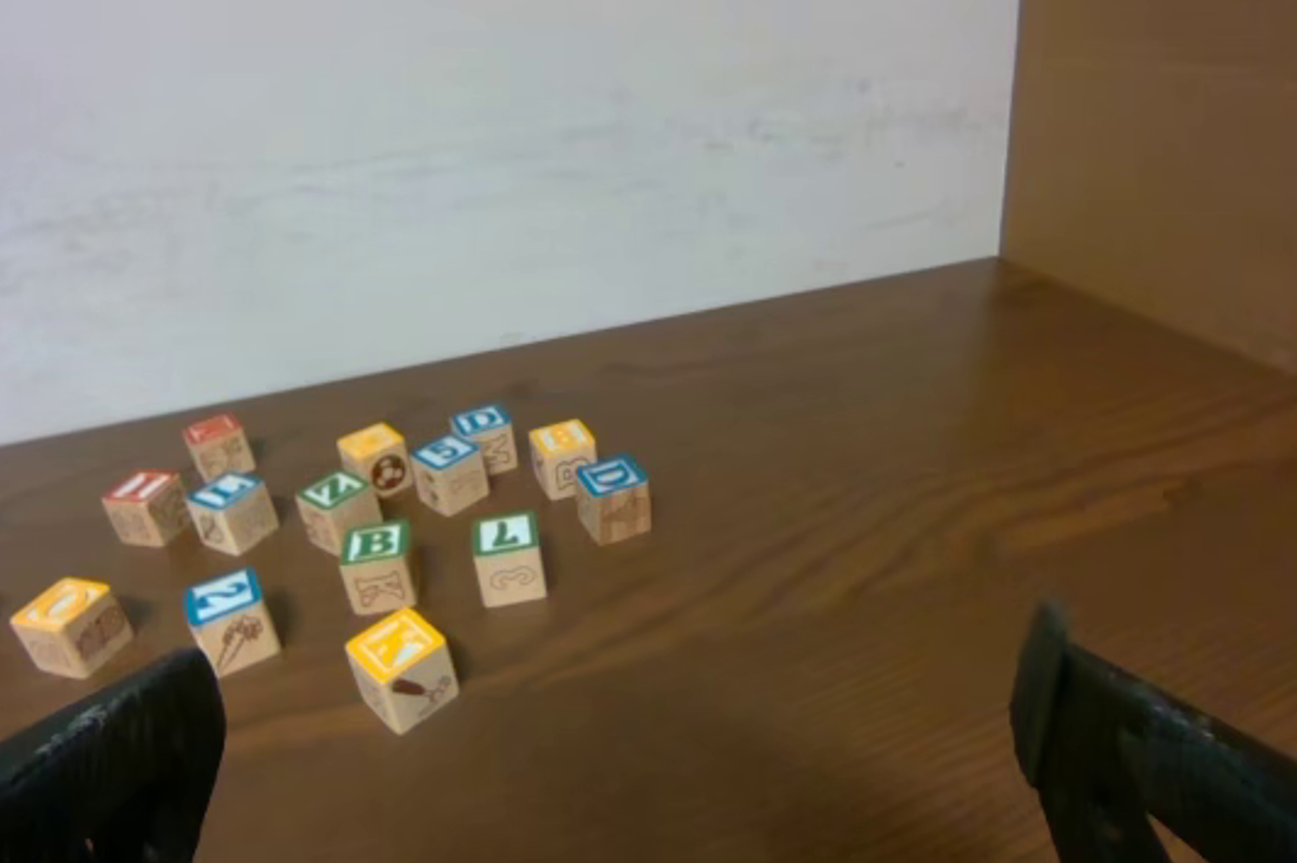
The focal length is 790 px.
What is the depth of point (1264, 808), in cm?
6.1
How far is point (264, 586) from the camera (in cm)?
39.5
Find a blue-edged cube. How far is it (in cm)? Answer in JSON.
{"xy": [235, 637], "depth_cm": 33.7}
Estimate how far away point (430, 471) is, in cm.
42.3
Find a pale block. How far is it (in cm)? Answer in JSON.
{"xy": [398, 654], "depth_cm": 30.3}
